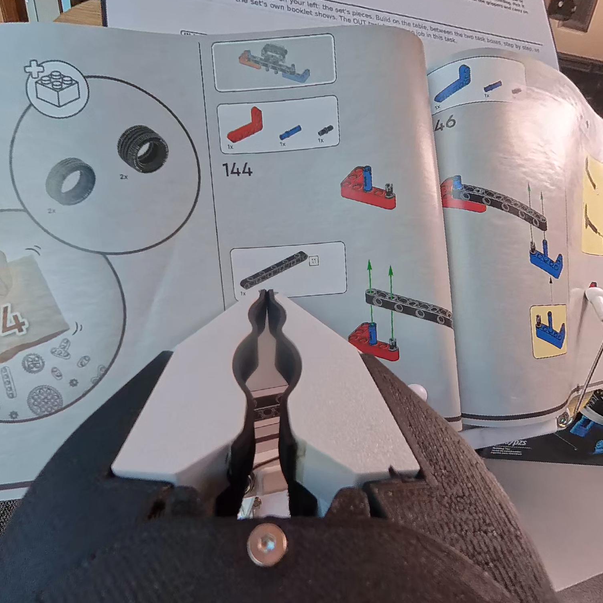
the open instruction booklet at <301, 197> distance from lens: 154mm
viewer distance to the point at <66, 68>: 131mm
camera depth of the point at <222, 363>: 88mm
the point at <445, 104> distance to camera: 185mm
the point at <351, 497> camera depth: 59mm
